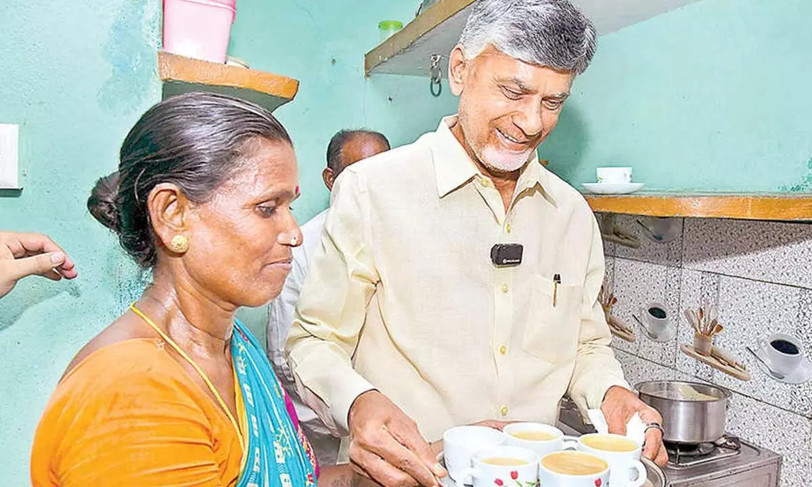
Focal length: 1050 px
Operator: Say the depth of the beige linen shirt near x=453, y=295. Give it in meters.
Robot: 1.65 m
Operator: Say which is more distant from the camera: the white teacup near x=534, y=437 or the stainless steel pot near x=687, y=410.
Robot: the stainless steel pot
Operator: Nearer to camera: the saucer near x=612, y=187, or the surface at x=166, y=58?
Robot: the surface at x=166, y=58
Operator: What is the true 3D distance from the surface at x=502, y=345 to the white napkin near x=630, y=426 (meters)?
Robot: 0.25 m
